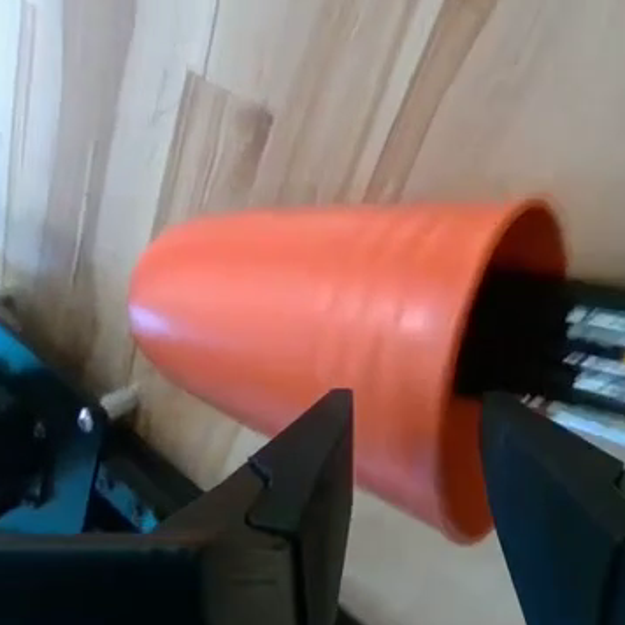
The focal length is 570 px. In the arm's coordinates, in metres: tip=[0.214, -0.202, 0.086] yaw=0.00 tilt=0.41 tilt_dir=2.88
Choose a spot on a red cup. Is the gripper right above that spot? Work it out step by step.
Red cup: at (320, 316)
Where the gripper would land: (413, 419)
Gap right in the image ≈ -0.026 m
Gap up in the image ≈ 0.015 m
Image right, in the arm's axes = (cos(yaw), sin(yaw)) = (cos(0.00), sin(0.00)) = (1.000, 0.000)
Image up, in the arm's axes = (-sin(yaw), cos(yaw)) = (0.000, 1.000)
Move = gap right × image right + gap up × image up = -0.026 × (1.000, 0.000) + 0.015 × (0.000, 1.000) = (-0.026, 0.015) m
Goal = tip + move = (0.214, -0.202) + (-0.026, 0.015) = (0.188, -0.187) m
Distance to move = √((-0.026)² + 0.015²) = 0.030 m
Lined up (within 0.02 m)? 0.030 ≥ 0.02, so no
